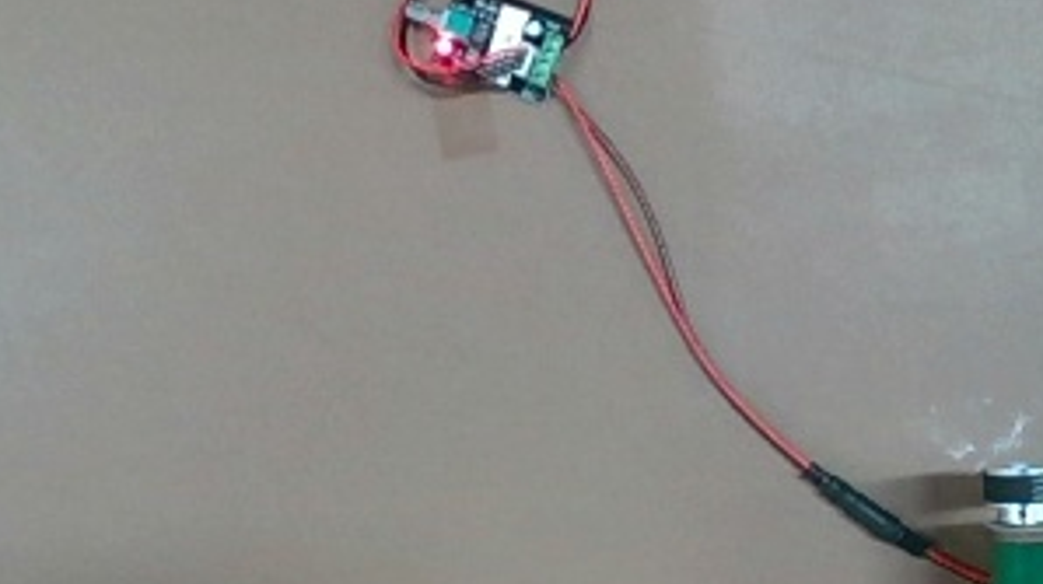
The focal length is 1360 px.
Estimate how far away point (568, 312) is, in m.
0.562
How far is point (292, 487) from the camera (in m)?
0.579
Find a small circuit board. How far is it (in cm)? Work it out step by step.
Location: (502, 43)
Endpoints: (426, 8), (558, 64)
Apparent size = sqrt((558 - 426)**2 + (64 - 8)**2) = 143 px
True size ~ 5.8 cm
Depth = focal length * true size / apparent size = 1360 * 5.8 / 143 = 55.2 cm
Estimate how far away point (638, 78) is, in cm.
54.8
